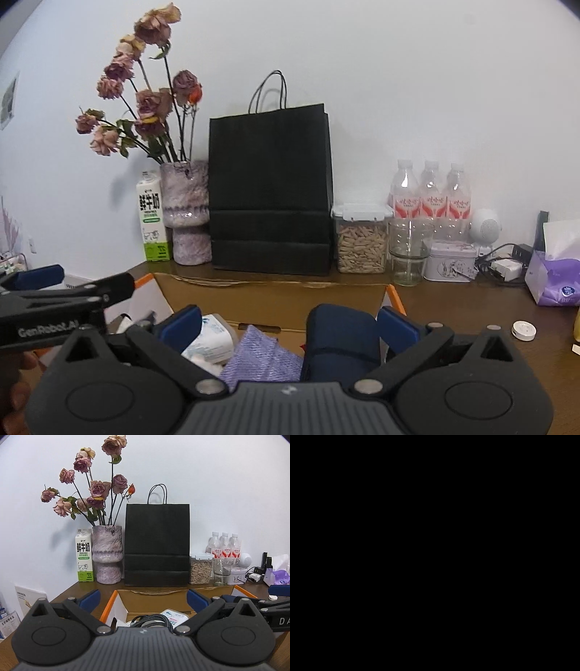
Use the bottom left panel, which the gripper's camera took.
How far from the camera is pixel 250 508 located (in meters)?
0.561

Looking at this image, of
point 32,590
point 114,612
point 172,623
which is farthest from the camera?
point 32,590

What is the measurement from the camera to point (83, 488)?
0.592 m

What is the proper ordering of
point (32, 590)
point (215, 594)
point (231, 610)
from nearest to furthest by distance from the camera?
point (231, 610) < point (215, 594) < point (32, 590)

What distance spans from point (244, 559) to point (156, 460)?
2.198 ft

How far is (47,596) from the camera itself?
2.316ft

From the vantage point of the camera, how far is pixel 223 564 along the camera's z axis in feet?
1.729

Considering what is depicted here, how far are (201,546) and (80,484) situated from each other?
0.706m

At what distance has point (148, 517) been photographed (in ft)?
1.658

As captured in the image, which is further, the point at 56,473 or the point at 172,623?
the point at 56,473

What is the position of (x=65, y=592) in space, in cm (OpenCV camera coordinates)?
(-29.4, 13.4, 43.5)

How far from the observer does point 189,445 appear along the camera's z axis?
1.710 ft

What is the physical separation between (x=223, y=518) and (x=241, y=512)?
0.142 m

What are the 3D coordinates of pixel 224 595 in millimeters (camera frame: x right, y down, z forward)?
(185, 90, 263)

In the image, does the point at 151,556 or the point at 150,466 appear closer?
the point at 151,556

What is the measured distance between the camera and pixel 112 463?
342 millimetres

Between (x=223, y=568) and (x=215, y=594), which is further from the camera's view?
(x=223, y=568)

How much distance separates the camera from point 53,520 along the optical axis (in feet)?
2.060

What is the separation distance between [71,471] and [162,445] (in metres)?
0.480

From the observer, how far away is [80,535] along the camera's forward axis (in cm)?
54.1

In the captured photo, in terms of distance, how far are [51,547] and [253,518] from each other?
1.185 m

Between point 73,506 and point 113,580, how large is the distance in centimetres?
35.1

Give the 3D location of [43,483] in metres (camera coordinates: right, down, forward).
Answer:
(-0.645, -0.466, 0.591)
